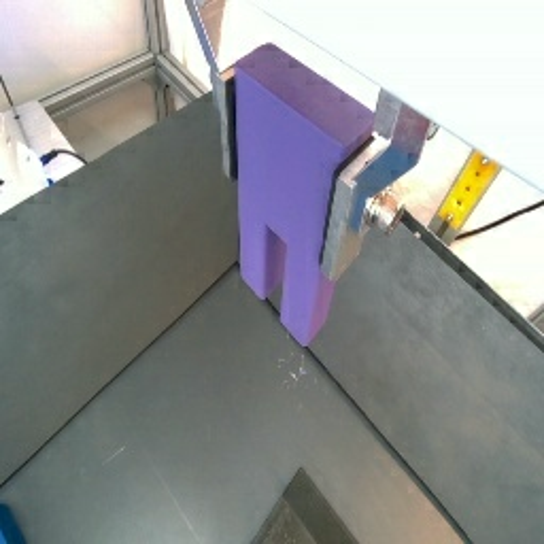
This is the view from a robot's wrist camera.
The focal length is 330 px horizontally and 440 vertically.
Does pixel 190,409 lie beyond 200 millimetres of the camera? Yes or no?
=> yes
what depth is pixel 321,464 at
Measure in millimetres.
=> The camera is 461 millimetres from pixel 321,464.
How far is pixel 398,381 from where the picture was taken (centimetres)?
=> Maybe 47.2 centimetres.
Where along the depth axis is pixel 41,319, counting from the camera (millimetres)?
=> Estimated at 411 millimetres.
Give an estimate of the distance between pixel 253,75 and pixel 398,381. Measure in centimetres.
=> It's about 43.3 centimetres.
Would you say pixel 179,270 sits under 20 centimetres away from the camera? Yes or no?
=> no
